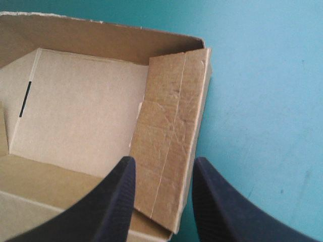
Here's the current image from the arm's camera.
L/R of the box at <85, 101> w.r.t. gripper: Left.
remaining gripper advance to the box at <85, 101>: 9.8 in.
